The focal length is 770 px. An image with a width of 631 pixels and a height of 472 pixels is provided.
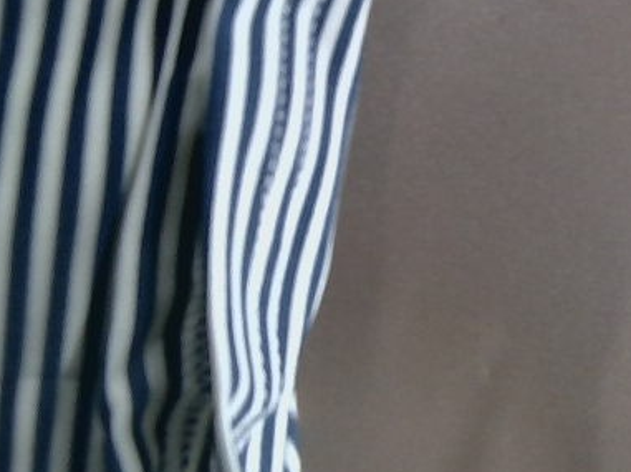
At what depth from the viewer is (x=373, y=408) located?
0.513 ft

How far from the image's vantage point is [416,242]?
0.155 metres

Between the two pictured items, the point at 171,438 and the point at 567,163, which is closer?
the point at 171,438

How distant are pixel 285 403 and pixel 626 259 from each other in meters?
0.083

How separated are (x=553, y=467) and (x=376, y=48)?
0.100m

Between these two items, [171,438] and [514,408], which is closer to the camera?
[171,438]

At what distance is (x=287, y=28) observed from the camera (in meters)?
0.130

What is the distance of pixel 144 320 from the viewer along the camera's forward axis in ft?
0.432

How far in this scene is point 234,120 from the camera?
12.6 centimetres

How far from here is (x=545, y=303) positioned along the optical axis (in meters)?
0.163

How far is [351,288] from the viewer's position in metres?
0.153

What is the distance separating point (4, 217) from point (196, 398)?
4.3 cm

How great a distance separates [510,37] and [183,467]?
0.105 m

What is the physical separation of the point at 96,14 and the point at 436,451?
0.351ft

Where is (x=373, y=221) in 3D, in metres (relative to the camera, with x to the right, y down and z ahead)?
(0.012, -0.003, 0.153)

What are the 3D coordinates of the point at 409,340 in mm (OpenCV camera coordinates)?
(19, 22, 157)

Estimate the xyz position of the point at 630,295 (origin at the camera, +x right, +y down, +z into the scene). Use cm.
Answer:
(7.1, 1.4, 16.8)

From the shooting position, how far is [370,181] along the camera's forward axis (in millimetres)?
152

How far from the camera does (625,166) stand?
0.164 metres

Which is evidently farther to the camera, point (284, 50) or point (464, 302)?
point (464, 302)

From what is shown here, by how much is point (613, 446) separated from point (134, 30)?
0.134 metres
